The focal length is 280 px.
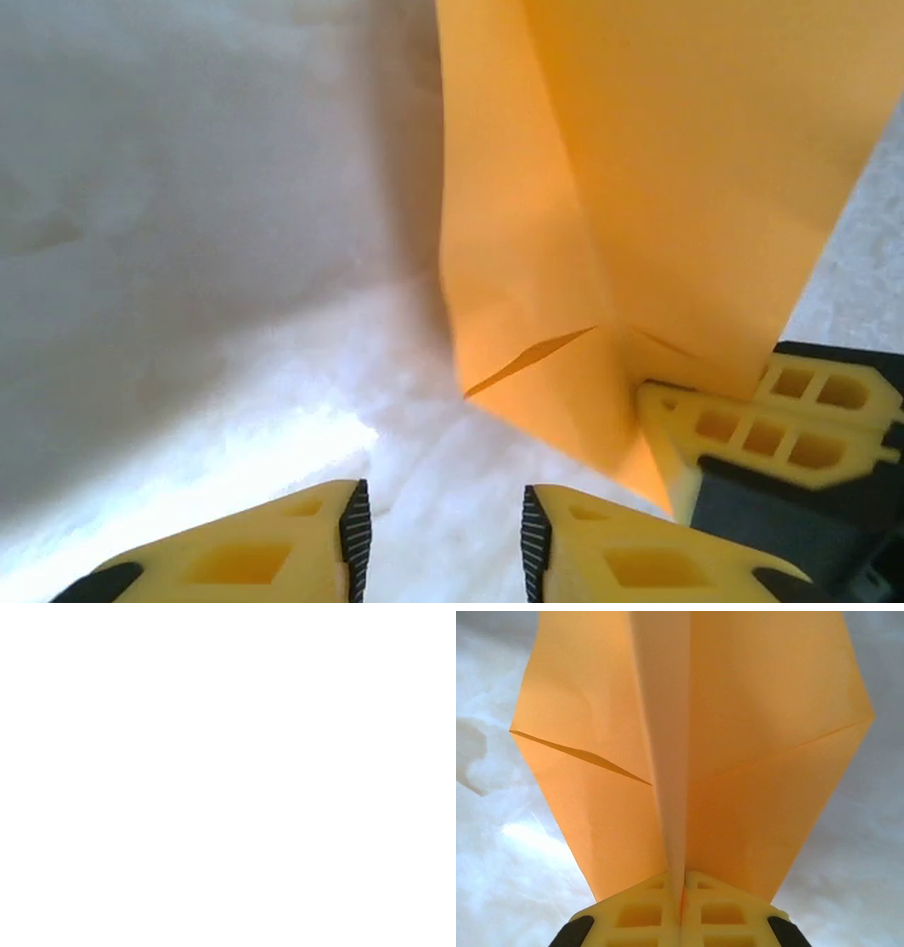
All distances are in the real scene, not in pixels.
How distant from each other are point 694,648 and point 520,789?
0.282 ft

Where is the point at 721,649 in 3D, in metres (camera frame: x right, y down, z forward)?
(0.014, -0.045, 0.094)

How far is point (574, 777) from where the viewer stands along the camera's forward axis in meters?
0.093

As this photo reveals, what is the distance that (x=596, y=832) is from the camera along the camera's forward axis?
9.8 cm

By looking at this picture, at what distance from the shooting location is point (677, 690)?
0.314ft

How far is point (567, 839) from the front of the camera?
0.100m

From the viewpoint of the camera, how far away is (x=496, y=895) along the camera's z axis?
11.8cm

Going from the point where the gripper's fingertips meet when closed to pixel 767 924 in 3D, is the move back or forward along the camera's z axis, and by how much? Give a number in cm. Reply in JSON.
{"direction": "back", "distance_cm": 3.4}

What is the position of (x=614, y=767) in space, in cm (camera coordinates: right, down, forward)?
(-2.2, -0.5, 9.2)

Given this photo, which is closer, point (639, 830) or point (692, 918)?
point (692, 918)

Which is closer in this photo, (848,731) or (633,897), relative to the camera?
(633,897)

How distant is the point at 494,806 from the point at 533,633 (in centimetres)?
6.9

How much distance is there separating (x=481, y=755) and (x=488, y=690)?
0.025 m

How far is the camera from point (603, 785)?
0.093 m

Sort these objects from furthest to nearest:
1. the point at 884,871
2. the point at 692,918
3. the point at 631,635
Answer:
the point at 884,871, the point at 631,635, the point at 692,918

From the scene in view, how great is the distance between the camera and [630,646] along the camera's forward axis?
0.299ft

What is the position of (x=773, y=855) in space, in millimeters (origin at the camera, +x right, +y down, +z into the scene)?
(36, 28, 104)

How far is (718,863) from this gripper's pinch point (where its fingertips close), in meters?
0.017

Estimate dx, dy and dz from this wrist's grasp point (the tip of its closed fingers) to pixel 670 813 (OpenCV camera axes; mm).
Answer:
(-4, -24, 5)

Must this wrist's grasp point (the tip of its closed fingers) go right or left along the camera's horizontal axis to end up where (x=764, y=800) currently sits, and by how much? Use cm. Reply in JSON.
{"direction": "right", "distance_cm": 3.0}

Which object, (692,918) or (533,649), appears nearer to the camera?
(692,918)

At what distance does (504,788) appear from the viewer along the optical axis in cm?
11.0

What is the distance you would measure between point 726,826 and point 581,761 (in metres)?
0.056

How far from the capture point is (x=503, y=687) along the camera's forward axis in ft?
0.338

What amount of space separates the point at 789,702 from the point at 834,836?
0.189ft

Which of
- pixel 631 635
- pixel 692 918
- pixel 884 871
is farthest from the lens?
pixel 884 871

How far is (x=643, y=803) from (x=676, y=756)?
0.066ft
